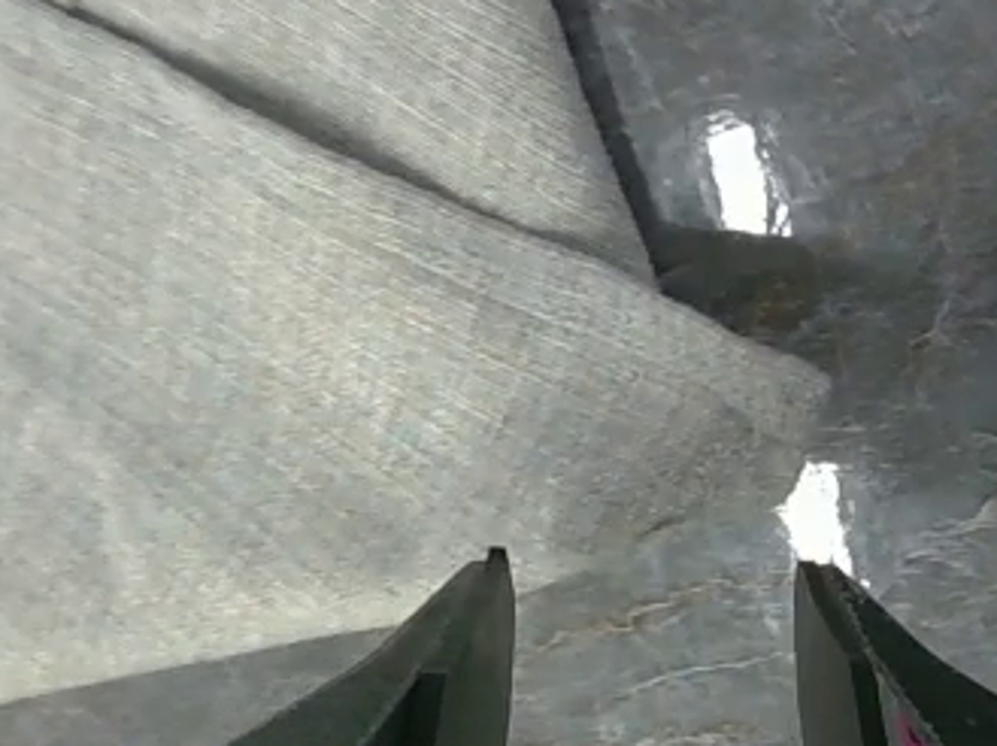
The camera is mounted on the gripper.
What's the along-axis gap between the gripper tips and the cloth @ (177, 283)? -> Projected onto the approach axis, the distance from the fingertips to the cloth comes to 2.6 inches.
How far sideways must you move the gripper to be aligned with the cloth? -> The off-center distance of the cloth from the gripper centerline is 3.1 inches left.
